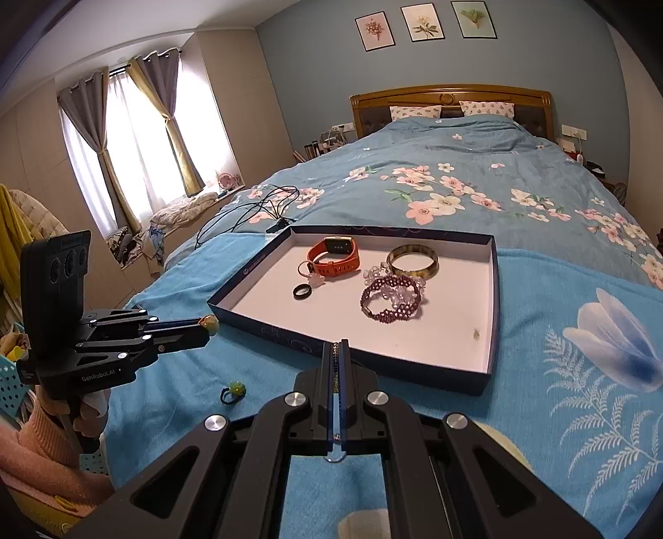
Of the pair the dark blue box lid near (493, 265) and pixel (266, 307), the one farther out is pixel (266, 307).
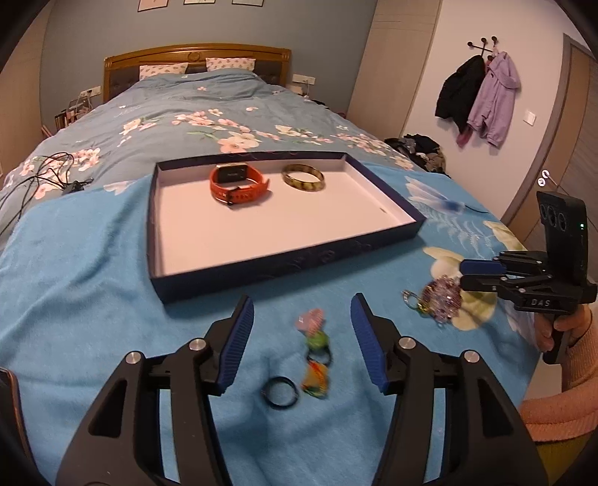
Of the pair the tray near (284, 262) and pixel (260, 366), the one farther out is the tray near (284, 262).
